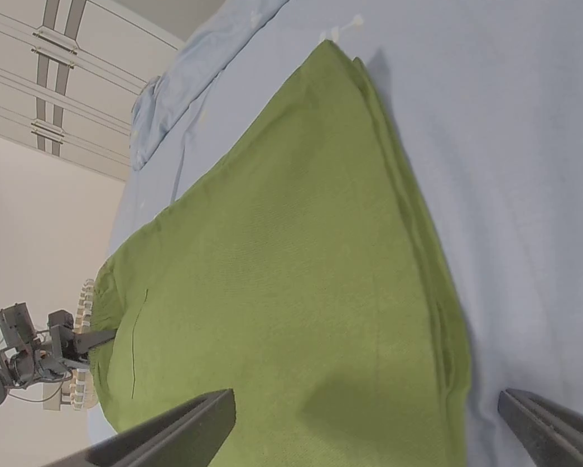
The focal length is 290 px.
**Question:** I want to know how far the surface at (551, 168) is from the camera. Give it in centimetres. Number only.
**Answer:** 7.3

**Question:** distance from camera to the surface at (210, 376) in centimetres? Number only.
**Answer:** 17.6

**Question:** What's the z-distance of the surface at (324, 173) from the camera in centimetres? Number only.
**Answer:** 15.5

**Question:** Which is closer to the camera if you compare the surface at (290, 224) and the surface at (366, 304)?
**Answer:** surface at (366, 304)

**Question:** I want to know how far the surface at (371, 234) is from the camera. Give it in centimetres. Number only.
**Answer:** 12.0

